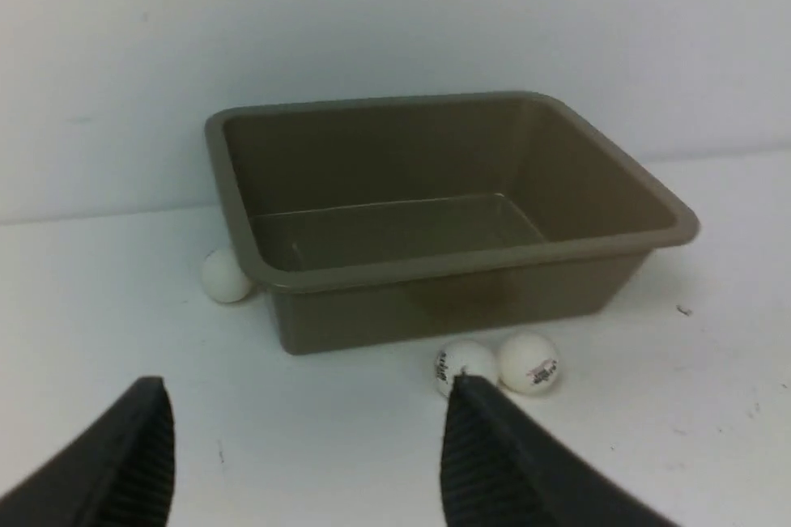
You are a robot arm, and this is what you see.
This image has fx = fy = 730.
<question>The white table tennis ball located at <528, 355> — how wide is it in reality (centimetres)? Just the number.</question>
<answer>3.6</answer>
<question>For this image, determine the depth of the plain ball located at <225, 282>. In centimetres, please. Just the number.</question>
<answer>51.4</answer>
